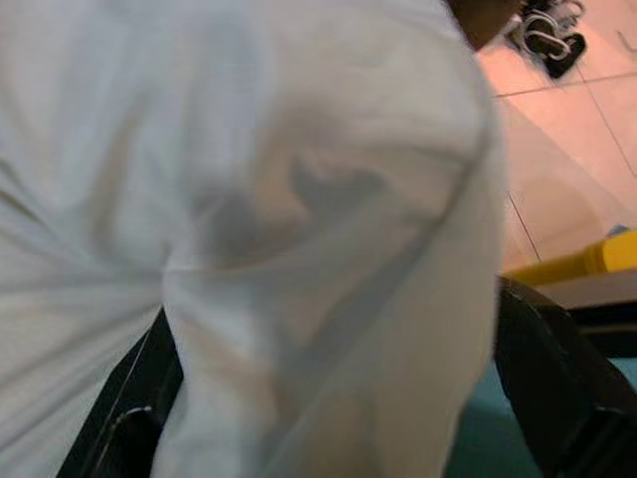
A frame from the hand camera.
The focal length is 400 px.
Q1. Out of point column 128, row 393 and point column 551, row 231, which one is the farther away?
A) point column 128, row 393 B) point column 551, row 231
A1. B)

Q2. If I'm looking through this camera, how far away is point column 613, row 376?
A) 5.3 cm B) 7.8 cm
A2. B)

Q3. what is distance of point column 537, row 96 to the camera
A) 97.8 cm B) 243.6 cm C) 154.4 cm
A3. A)

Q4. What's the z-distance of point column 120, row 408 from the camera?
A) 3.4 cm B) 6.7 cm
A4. B)

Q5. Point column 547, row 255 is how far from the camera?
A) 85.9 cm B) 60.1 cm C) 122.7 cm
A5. A)

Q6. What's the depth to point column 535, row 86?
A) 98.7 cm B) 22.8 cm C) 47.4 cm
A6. A)

